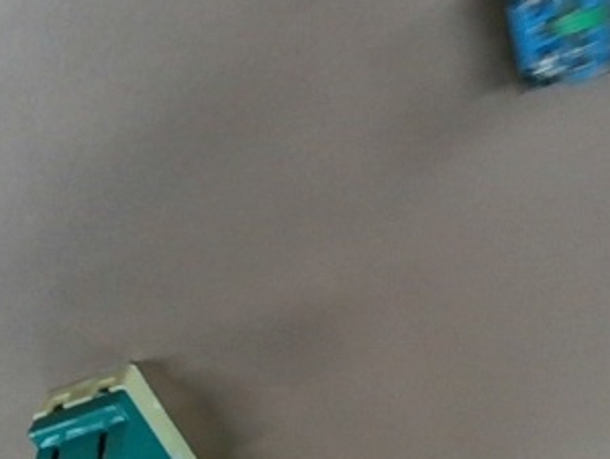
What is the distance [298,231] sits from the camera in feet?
0.916

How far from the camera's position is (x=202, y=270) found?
289 mm

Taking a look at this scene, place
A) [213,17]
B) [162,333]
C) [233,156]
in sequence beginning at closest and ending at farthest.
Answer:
[213,17], [233,156], [162,333]

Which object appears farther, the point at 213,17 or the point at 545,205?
the point at 545,205

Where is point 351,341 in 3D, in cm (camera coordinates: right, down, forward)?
(1.7, 4.2, 29.9)

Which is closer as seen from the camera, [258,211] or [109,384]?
[258,211]

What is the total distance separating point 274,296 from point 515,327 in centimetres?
8.8

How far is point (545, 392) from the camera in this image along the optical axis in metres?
0.303

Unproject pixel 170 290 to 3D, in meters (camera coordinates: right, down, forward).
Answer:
(-0.050, 0.023, 0.294)

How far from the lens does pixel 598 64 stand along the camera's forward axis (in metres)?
0.217

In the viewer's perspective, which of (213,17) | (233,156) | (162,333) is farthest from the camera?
(162,333)

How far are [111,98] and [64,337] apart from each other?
102 mm

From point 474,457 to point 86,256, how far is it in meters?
0.172

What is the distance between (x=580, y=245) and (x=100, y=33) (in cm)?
17.6

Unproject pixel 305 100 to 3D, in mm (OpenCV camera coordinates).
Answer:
(0, -42, 257)

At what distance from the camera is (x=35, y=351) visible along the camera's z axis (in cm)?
31.2

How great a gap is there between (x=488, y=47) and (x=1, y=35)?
0.157 m

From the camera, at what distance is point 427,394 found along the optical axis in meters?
0.308

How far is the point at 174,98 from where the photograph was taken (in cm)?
25.9

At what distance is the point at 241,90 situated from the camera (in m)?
0.257

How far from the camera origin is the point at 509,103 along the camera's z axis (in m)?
0.253

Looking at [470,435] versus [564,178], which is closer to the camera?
[564,178]

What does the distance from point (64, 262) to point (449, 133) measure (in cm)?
14.7
